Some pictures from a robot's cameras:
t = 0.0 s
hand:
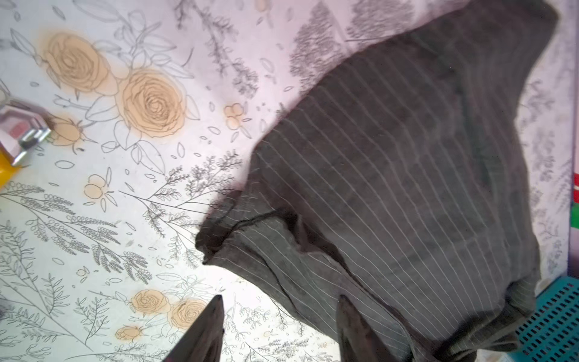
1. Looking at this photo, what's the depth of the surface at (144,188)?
It's roughly 147 mm from the lens.
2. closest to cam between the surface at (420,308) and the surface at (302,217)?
the surface at (302,217)
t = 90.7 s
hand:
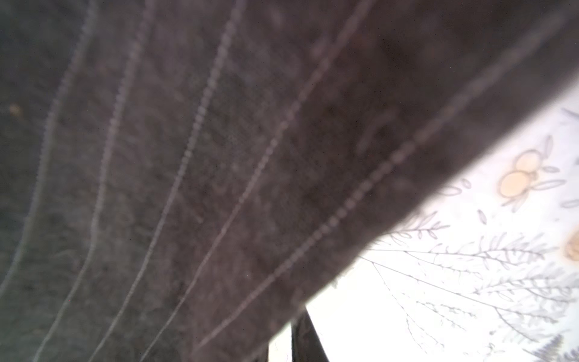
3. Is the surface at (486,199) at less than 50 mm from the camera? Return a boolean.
false
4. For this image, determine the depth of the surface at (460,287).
I'd say 89 mm.
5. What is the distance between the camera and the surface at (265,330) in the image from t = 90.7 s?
The camera is 77 mm from the surface at (265,330) in the image from t = 90.7 s.
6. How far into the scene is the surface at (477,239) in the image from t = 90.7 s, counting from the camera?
Around 80 mm.
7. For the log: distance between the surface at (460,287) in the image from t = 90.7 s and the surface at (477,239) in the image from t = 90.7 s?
Around 23 mm, point to point.
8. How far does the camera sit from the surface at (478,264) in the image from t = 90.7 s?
Around 84 mm.
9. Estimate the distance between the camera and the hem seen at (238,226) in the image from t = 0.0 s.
Approximately 161 mm.
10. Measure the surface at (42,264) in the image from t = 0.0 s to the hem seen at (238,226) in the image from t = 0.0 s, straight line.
Best guess: 143 mm.
